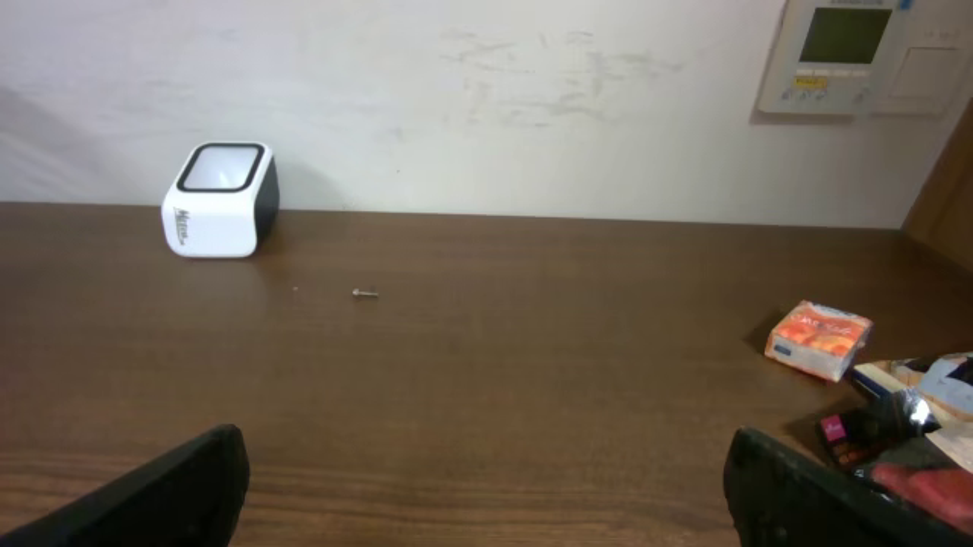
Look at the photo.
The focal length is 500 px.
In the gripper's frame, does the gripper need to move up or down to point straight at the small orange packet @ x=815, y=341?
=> In the gripper's frame, the vertical direction toward the small orange packet @ x=815, y=341 is down.
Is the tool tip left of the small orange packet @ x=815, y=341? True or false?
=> true
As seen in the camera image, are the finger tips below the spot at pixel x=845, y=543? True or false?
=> False.
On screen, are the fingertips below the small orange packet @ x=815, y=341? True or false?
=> True.
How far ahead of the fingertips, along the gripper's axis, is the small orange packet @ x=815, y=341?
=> To be level with the small orange packet @ x=815, y=341, the gripper must still advance 24.7 centimeters.
